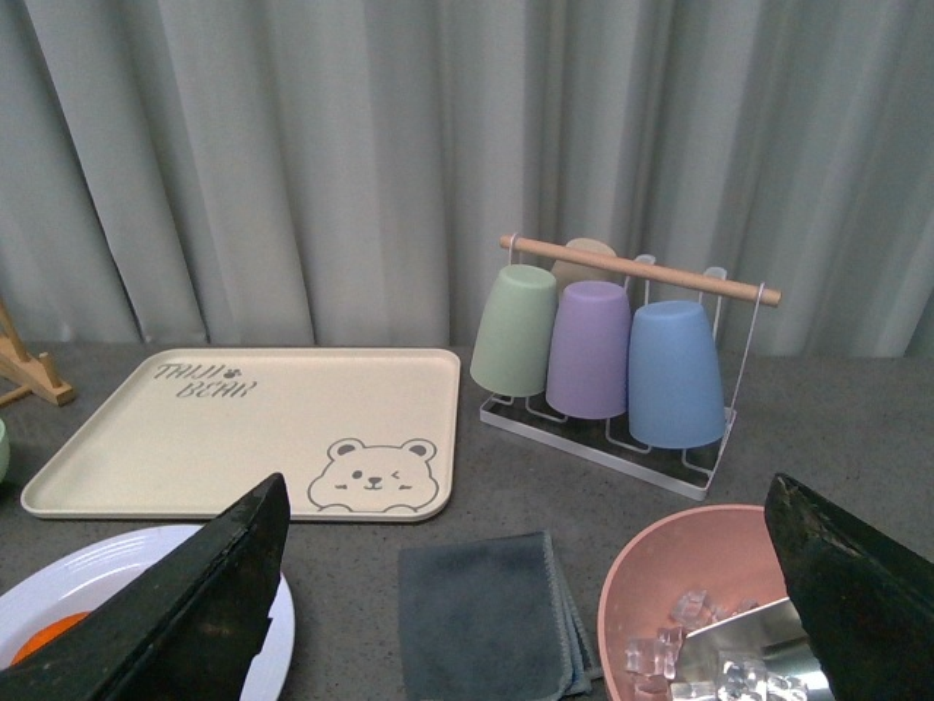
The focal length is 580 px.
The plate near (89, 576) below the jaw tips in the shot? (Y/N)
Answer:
Y.
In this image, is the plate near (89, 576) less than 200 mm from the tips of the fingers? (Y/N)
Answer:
N
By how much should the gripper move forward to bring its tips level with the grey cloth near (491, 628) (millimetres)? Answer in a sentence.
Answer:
The grey cloth is 173 mm ahead.
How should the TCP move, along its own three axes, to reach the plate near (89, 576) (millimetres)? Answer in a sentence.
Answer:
It's 281 mm left, 274 mm down and 203 mm forward in the gripper's frame.
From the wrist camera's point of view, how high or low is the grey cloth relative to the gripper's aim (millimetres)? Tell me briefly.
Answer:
Roughly 288 mm down.
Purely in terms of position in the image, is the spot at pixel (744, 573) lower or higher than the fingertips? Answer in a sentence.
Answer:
The spot at pixel (744, 573) is lower in the image.
